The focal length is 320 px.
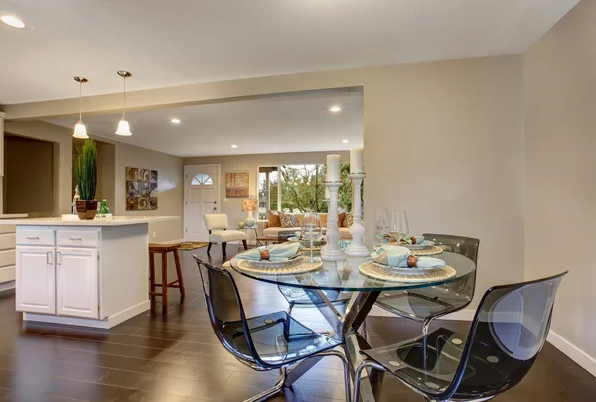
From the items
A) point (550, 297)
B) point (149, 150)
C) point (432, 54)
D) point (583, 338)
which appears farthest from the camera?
point (149, 150)

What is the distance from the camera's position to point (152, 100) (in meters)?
3.61

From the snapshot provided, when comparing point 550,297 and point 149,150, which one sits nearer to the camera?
point 550,297

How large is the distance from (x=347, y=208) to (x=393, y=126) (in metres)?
5.05

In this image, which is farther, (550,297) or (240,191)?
(240,191)

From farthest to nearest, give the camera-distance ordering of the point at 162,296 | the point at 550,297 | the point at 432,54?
the point at 162,296
the point at 432,54
the point at 550,297

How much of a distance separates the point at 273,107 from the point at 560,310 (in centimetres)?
365

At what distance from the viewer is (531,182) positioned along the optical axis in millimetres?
2619

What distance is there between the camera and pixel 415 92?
2926 mm

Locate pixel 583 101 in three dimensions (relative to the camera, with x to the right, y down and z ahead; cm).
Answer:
(179, -62, 198)

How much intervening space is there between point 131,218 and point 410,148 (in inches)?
107

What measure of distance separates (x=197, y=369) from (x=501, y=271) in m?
2.58

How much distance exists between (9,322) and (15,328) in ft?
0.69

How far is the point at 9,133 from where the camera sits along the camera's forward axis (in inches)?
173

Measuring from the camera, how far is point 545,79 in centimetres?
240

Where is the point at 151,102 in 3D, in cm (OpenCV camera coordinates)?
(-168, -112, 362)

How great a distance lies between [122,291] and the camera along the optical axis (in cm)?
283

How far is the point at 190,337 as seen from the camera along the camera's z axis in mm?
2445

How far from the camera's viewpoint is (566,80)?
214cm

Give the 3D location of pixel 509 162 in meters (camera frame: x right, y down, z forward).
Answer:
(1.84, -0.34, 2.76)

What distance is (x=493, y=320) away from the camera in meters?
0.97

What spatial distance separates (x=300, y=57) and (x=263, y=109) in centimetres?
165

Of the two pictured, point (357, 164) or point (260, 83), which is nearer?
point (357, 164)
